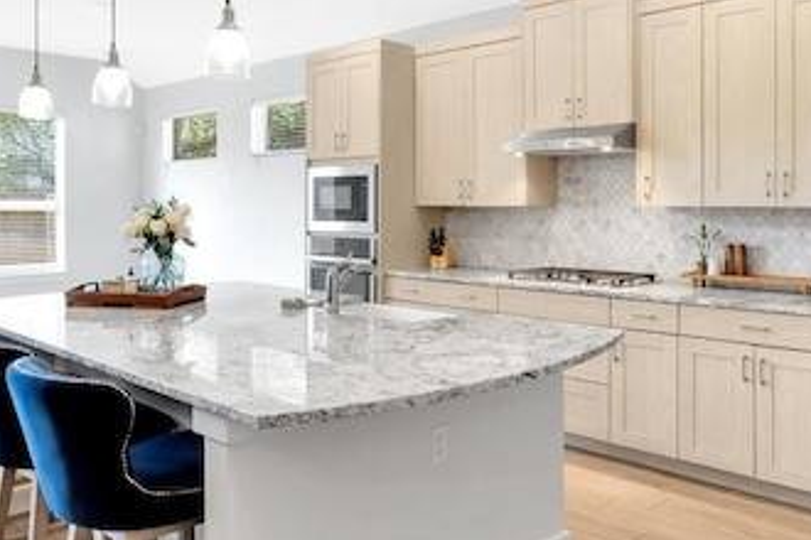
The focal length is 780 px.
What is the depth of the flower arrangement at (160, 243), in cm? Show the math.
Endpoints: (160, 199), (160, 291)
Physical size: about 39.0 cm
Size in pixels = 291 - 199 = 92 px
Depth = focal length * physical size / size in pixels = 780 * 39.0 / 92 = 330.7 cm
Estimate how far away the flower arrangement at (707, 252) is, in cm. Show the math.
Endpoints: (703, 222), (706, 274)
Physical size: about 29.0 cm
Size in pixels = sqrt((706 - 703)^2 + (274 - 222)^2) = 52 px
Depth = focal length * physical size / size in pixels = 780 * 29.0 / 52 = 435.0 cm
